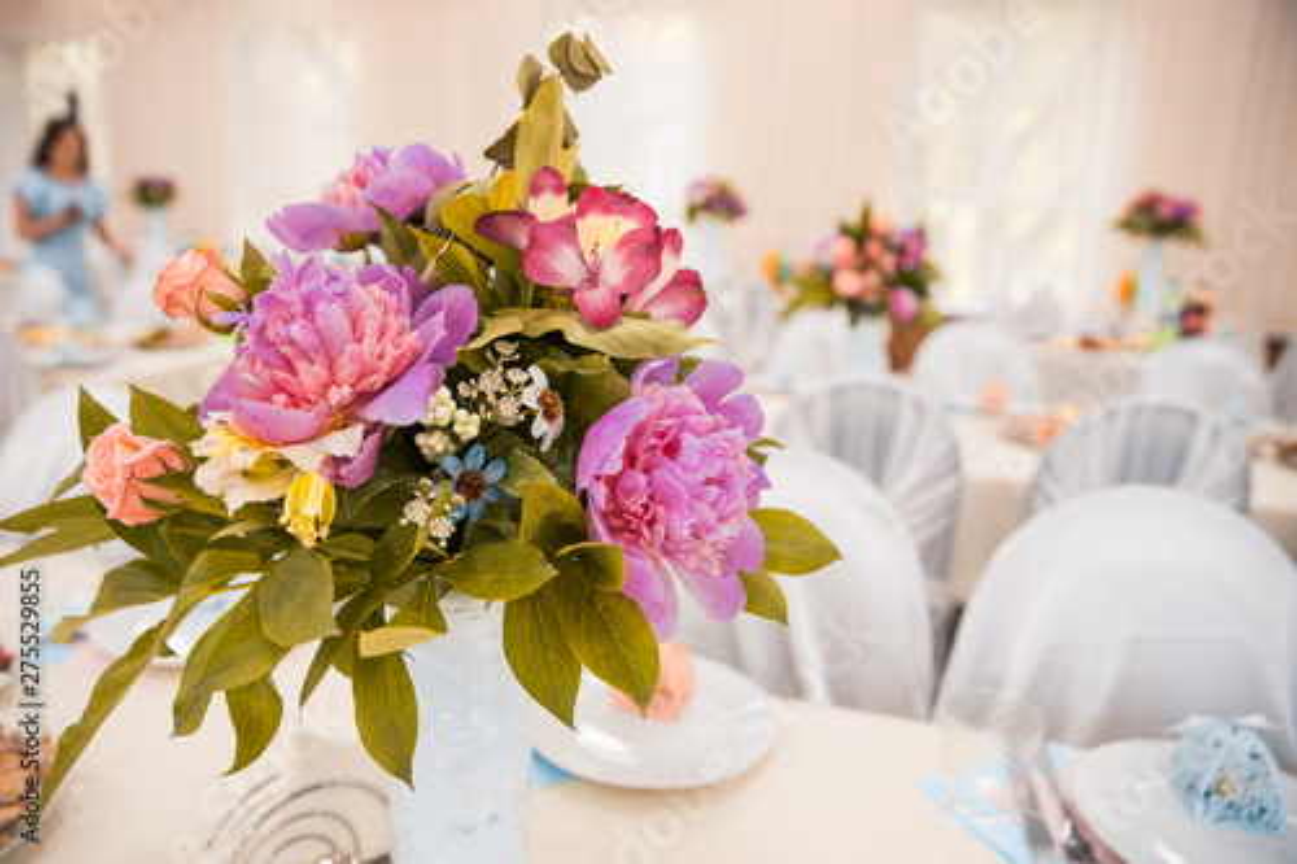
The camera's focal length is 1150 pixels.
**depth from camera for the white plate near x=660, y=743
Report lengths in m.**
Roughly 1.005 metres.

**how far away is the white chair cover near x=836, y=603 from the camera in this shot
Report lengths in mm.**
Roughly 1307 millimetres.

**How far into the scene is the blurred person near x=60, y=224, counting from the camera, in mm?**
Roughly 4019 millimetres.

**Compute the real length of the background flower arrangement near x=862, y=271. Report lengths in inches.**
Roughly 13.9 inches.

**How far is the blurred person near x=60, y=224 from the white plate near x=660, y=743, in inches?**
Roughly 149.1 inches.

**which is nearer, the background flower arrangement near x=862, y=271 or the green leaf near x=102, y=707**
The green leaf.

